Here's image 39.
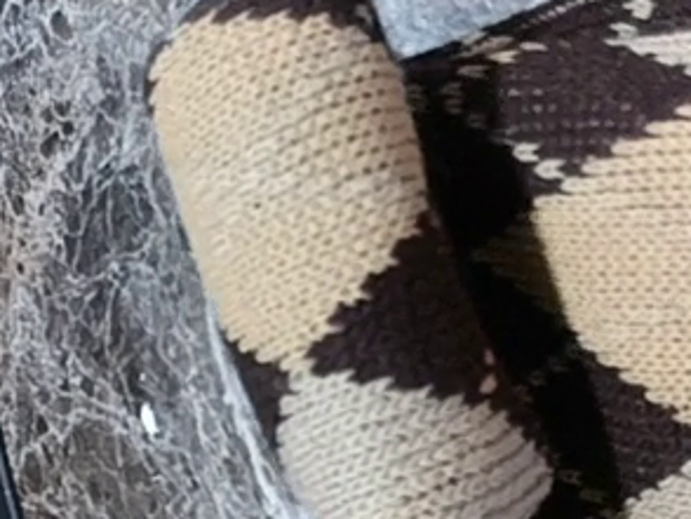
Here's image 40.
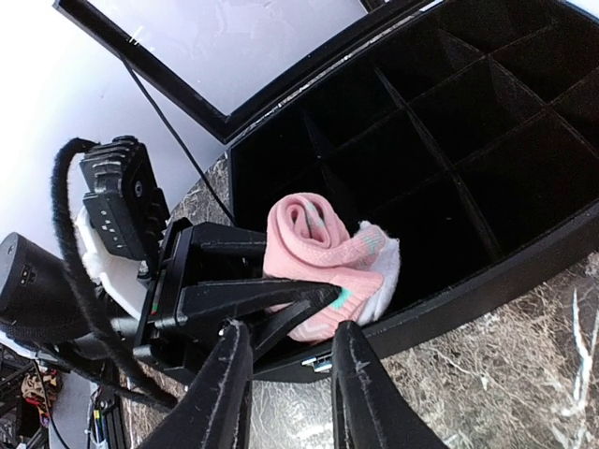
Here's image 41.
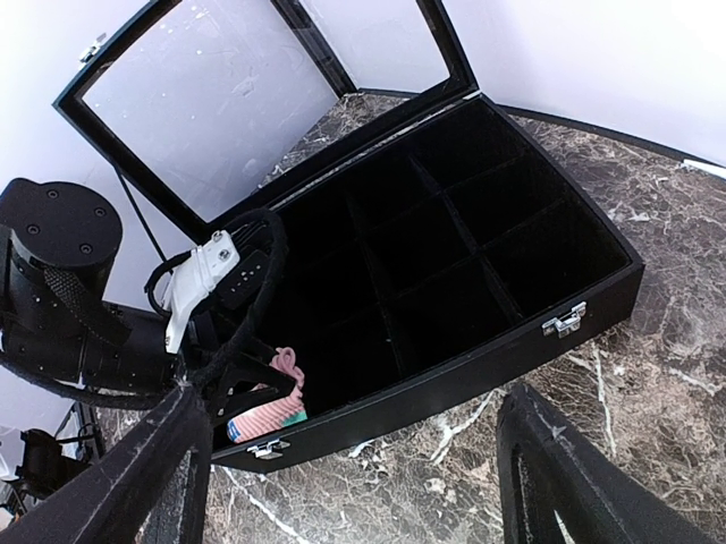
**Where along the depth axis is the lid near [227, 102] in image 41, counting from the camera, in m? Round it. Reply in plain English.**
0.51m, roughly.

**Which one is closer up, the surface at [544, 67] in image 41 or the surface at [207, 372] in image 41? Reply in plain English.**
Going with the surface at [207, 372] in image 41.

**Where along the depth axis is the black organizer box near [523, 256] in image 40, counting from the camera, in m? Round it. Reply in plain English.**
That's 0.12m.

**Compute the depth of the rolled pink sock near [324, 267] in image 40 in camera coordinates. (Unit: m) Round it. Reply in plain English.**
About 0.15m.

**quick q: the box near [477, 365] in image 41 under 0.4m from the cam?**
yep

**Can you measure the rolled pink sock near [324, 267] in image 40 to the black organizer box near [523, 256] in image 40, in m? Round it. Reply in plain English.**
approx 0.10m

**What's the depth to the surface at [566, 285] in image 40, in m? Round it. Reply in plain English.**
It's 0.16m away.

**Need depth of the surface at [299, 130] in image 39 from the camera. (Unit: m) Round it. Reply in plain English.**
Somewhere near 0.07m.

